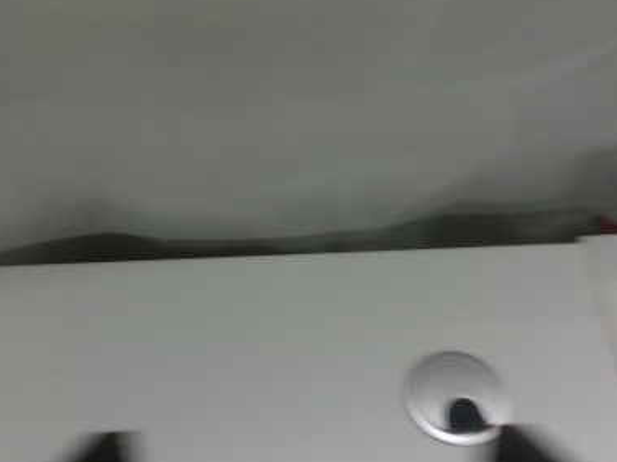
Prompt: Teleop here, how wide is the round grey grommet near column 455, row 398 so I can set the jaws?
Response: 5.5 cm.

